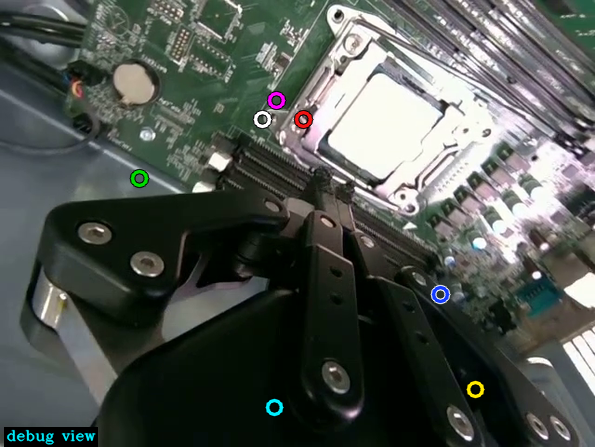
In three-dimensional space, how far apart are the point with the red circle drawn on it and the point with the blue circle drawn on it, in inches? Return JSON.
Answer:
{"answer_in": 4.3}
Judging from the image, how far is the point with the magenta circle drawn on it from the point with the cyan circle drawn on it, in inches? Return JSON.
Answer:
{"answer_in": 6.1}
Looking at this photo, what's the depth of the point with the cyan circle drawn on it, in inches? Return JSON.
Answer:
{"answer_in": 2.4}
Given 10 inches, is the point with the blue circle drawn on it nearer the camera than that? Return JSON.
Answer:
{"answer": true}
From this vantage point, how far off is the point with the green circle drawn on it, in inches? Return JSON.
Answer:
{"answer_in": 7.9}
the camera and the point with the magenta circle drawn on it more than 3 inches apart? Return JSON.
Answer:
{"answer": true}
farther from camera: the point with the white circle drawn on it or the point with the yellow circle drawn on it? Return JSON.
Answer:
{"answer": "point with the white circle drawn on it"}
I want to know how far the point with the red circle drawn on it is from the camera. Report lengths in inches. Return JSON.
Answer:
{"answer_in": 7.2}
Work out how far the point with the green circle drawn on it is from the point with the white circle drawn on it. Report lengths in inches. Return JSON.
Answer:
{"answer_in": 2.9}
